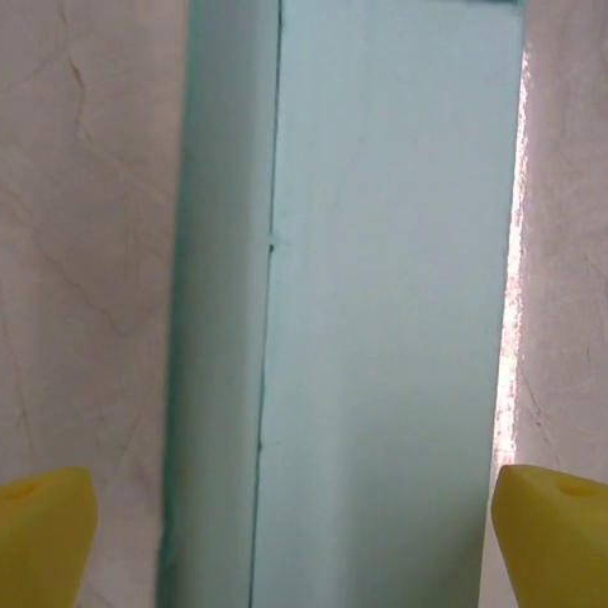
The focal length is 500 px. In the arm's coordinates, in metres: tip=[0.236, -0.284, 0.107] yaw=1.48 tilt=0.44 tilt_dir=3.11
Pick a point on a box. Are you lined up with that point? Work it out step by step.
Box: pixel (360, 291)
Spot straight below the gripper: (293, 493)
Offset right in the picture ≈ 0.011 m
Offset up in the picture ≈ 0.038 m
Picture right, in the arm's axes = (cos(yaw), sin(yaw)) = (cos(1.48), sin(1.48)) = (0.091, 0.996)
Picture up, in the arm's axes = (-sin(yaw), cos(yaw)) = (-0.996, 0.091)
Move = offset right × picture right + offset up × picture up = 0.011 × (0.091, 0.996) + 0.038 × (-0.996, 0.091) = (-0.037, 0.014) m
New position = tip + move = (0.236, -0.284) + (-0.037, 0.014) = (0.199, -0.270) m
Length of the move = √((-0.037)² + 0.014²) = 0.040 m
Lined up (within 0.02 m)? 0.040 ≥ 0.02, so no
